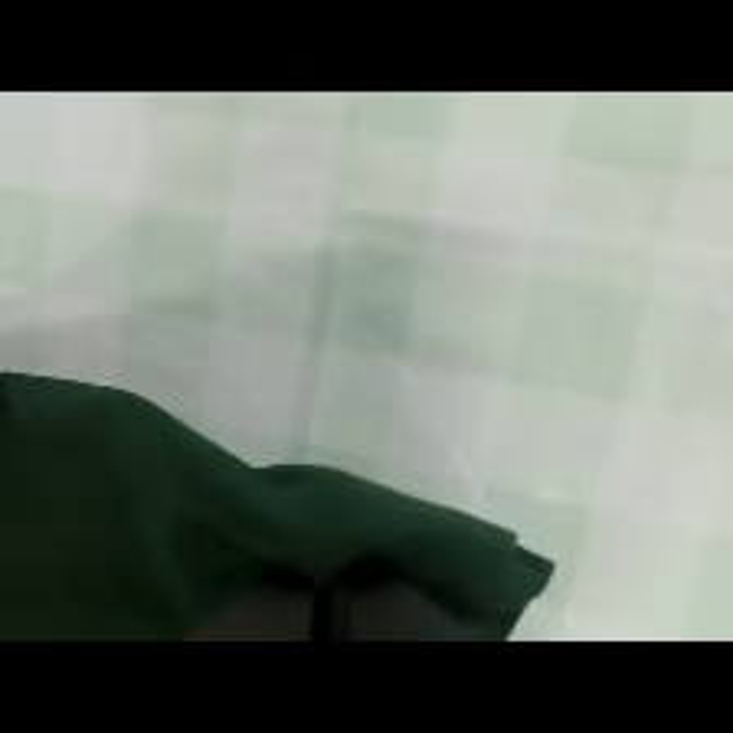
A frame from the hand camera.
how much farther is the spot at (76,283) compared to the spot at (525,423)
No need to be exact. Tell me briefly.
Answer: Around 4 cm, I think.
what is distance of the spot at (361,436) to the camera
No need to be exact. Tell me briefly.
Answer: Maybe 29 cm.
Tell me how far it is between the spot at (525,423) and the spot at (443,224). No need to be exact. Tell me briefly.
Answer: Approximately 8 cm.
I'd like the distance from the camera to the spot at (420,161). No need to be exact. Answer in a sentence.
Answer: It's about 27 cm away.
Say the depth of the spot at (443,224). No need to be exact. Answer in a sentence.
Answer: Its depth is about 27 cm.
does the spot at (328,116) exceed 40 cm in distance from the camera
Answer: No
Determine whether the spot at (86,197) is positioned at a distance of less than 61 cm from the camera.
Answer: Yes
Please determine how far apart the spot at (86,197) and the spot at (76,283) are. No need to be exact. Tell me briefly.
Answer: Looks like 3 cm.
